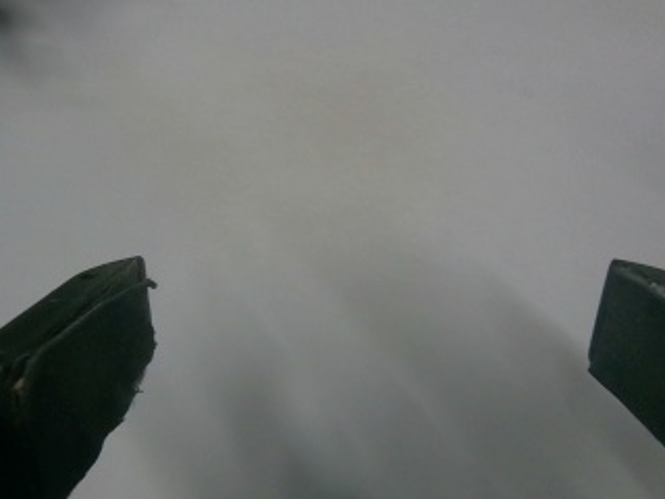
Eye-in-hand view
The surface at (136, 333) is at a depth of 8.0 centimeters.
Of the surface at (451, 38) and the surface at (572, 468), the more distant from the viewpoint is the surface at (451, 38).
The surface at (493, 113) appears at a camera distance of 21.6 centimeters.
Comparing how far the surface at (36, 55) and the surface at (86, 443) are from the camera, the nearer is the surface at (86, 443).
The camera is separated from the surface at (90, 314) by 6.8 centimeters.
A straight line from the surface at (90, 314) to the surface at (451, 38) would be 25.1 centimeters long.
